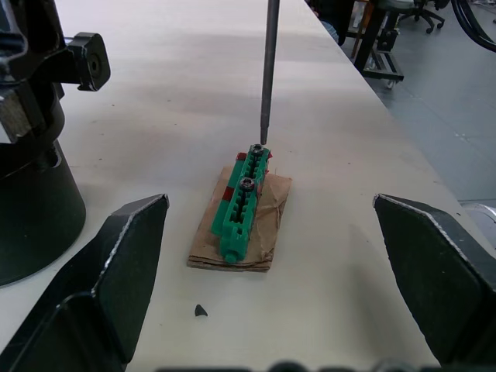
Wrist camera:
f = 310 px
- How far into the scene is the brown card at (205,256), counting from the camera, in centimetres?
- 11cm.
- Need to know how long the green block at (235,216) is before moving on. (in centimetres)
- 5cm.
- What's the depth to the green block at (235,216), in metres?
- 0.11m.
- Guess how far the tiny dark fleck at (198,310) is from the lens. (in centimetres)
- 9cm.
